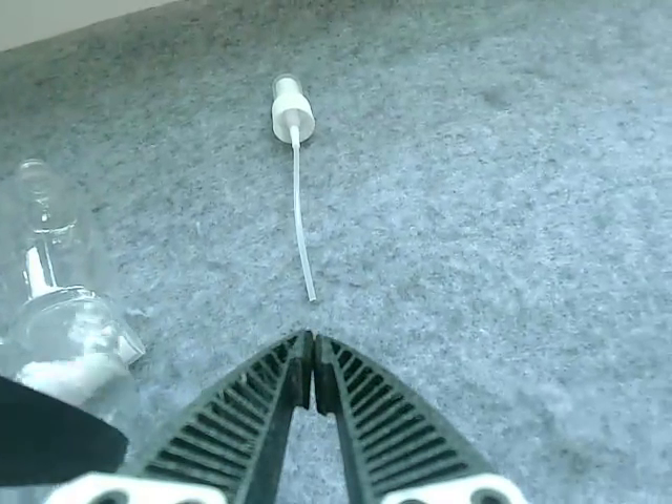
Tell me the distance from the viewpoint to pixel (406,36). 0.306 m
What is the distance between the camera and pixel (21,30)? 0.359 m
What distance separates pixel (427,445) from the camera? 0.087 m
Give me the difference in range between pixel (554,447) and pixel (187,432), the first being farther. 0.071 m
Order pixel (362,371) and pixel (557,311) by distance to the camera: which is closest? pixel (362,371)
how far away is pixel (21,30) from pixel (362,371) 0.406 m
